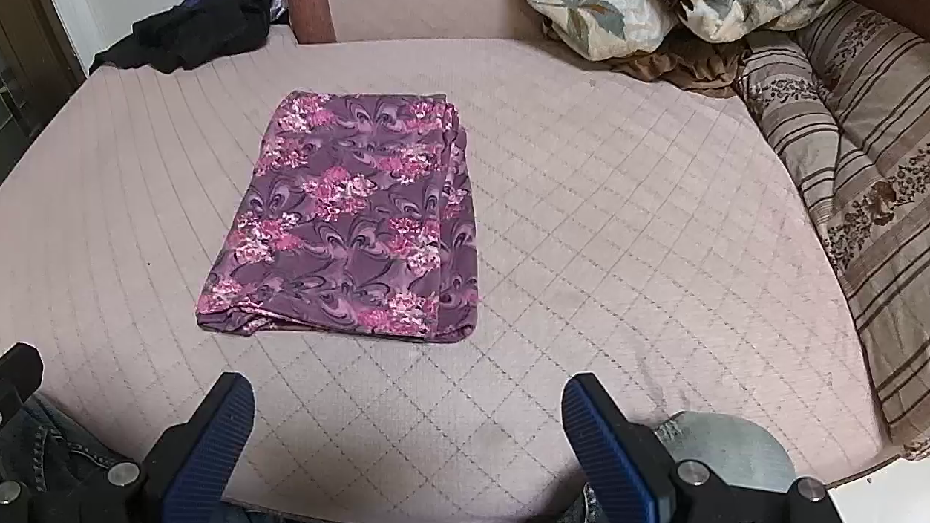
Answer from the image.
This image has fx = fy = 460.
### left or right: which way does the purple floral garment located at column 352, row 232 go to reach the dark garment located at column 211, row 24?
Left

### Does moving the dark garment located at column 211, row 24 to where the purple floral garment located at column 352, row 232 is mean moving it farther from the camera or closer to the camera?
Closer

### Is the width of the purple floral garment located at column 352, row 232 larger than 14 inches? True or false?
False

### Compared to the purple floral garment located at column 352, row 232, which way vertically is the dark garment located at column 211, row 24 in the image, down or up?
Up

